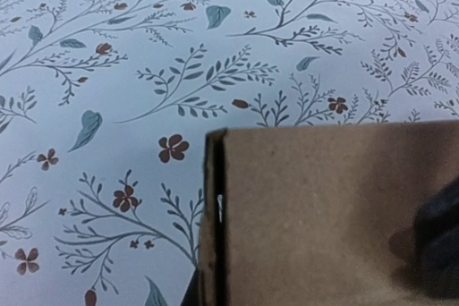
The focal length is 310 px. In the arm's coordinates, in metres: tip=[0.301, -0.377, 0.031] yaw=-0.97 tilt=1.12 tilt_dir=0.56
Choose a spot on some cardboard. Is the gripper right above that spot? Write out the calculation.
Cardboard: pixel (309, 245)
Spot straight below the gripper: (224, 267)
Offset right in the image ≈ 0.008 m
Offset up in the image ≈ -0.006 m (as if seen from straight overhead; perspective puts the point's pixel above the landing spot)
Image right, in the arm's axes = (cos(yaw), sin(yaw)) = (cos(-0.97), sin(-0.97)) = (0.565, -0.825)
Image up, in the arm's axes = (-sin(yaw), cos(yaw)) = (0.825, 0.565)
Move = offset right × image right + offset up × image up = 0.008 × (0.565, -0.825) + (-0.006) × (0.825, 0.565) = (0.000, -0.010) m
New position = tip + move = (0.301, -0.377) + (0.000, -0.010) = (0.301, -0.387) m
Distance to move = √(0.000² + (-0.010)²) = 0.010 m
Lined up (within 0.02 m)? 0.010 < 0.02, so yes
